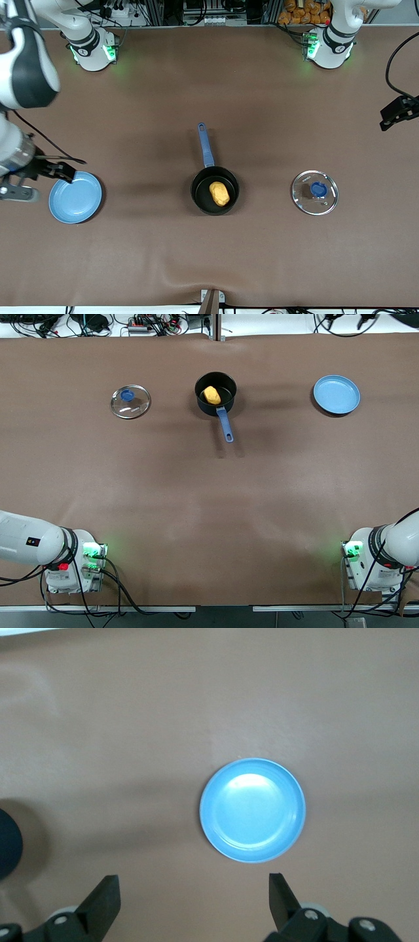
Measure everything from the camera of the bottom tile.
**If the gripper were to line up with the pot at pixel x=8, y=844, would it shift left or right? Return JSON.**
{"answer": "left"}

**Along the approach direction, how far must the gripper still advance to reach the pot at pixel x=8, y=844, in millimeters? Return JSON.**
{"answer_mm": 275}

